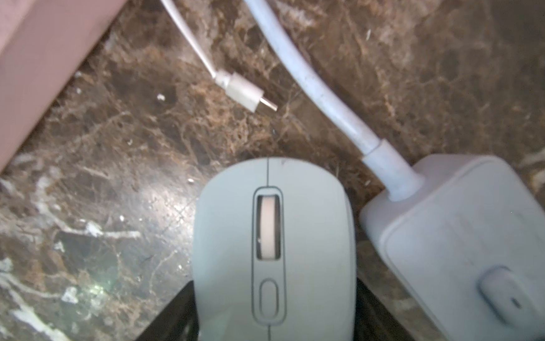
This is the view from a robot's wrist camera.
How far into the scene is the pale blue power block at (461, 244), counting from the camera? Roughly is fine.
Around 6cm
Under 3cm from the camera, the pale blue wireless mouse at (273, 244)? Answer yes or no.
No
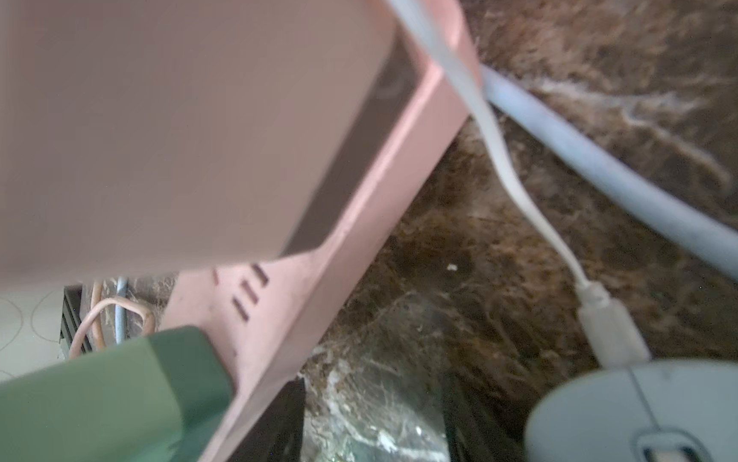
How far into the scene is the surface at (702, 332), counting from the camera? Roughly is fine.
Around 6cm
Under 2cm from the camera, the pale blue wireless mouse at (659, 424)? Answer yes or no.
No
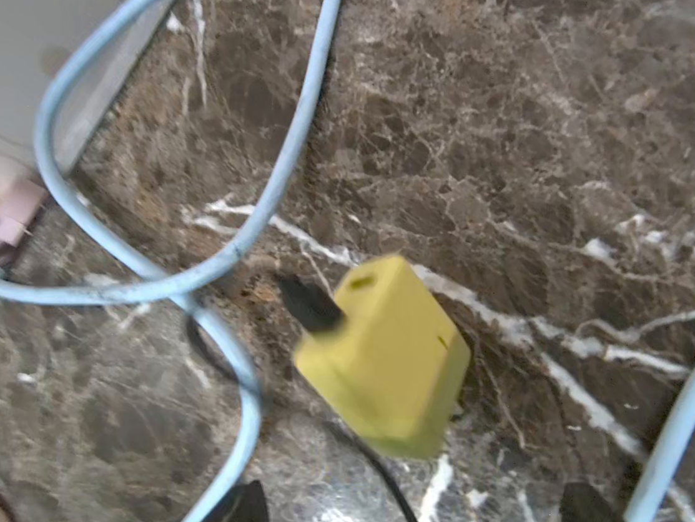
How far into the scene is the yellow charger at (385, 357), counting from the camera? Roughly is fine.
Around 12cm
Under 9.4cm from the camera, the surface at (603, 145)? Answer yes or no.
No
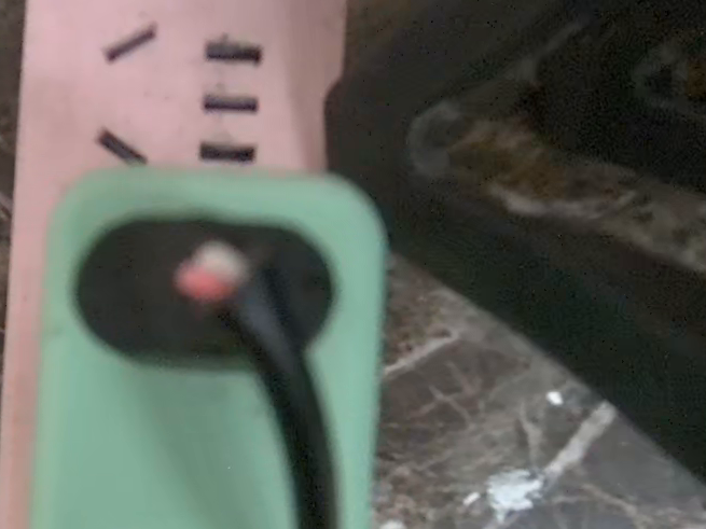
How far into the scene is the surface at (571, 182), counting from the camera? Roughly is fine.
Around 14cm
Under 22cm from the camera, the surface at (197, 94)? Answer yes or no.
Yes
